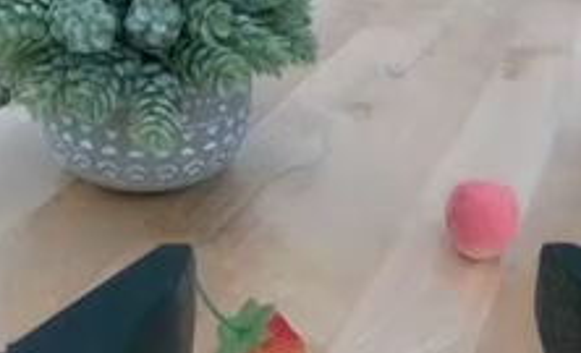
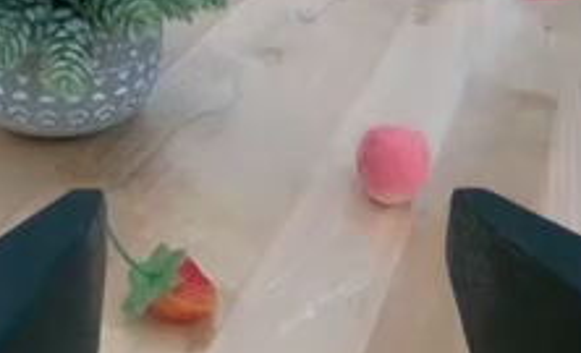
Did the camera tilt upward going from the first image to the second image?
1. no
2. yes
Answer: 1. no
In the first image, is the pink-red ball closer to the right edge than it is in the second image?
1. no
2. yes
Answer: 2. yes
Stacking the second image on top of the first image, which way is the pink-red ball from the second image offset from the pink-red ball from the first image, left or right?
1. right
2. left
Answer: 2. left
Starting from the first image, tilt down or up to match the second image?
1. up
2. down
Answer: 2. down
